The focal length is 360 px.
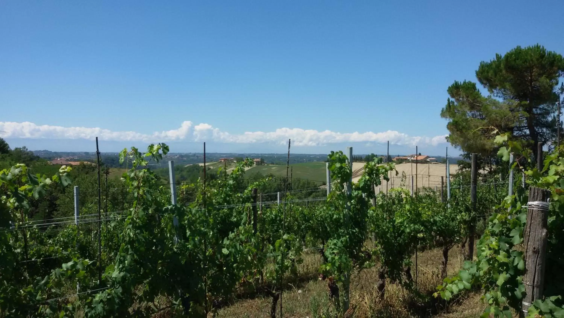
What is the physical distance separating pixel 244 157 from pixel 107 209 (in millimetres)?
2540

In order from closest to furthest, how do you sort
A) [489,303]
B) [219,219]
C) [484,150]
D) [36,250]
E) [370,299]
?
[489,303], [36,250], [370,299], [219,219], [484,150]

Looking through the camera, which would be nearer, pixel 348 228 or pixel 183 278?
pixel 183 278

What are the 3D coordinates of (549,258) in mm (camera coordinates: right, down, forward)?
(1760, 651, 2354)

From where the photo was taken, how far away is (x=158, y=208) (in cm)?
304

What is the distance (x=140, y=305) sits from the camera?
10.5 feet

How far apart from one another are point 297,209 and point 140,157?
4306 mm

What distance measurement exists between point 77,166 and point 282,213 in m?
15.5

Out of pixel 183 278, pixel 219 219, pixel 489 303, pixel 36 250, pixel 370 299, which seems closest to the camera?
pixel 489 303

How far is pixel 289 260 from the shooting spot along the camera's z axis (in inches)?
206

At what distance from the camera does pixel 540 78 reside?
42.4 ft

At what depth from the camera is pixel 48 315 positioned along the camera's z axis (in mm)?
2559

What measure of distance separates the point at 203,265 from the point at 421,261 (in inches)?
193

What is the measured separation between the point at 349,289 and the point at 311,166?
284 cm

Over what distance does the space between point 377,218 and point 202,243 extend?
2.57 m

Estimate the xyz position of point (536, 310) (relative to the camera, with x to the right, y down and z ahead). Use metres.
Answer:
(1.56, 0.92, 2.19)

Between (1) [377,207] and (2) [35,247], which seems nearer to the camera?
(2) [35,247]

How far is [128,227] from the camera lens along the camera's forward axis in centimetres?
304

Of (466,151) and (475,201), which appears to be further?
(466,151)

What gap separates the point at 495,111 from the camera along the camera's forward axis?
44.6 ft

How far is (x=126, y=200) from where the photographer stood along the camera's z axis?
5840mm

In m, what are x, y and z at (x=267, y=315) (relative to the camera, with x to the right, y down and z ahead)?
(-0.19, 1.95, 4.46)

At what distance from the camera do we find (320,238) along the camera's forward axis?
6785mm
